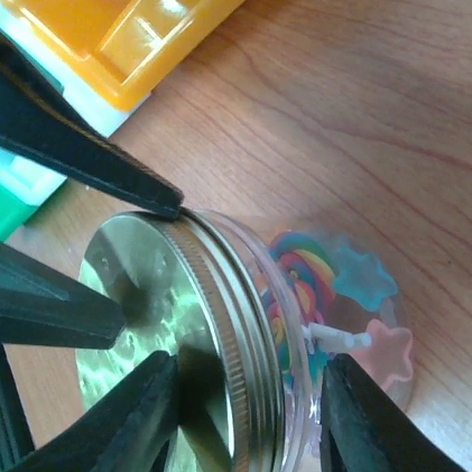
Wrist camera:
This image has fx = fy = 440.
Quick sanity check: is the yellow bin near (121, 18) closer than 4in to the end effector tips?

No

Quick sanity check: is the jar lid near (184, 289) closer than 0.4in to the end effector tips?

No

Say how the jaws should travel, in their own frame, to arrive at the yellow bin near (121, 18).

Left: 2.2in, up: 2.7in, forward: 4.8in

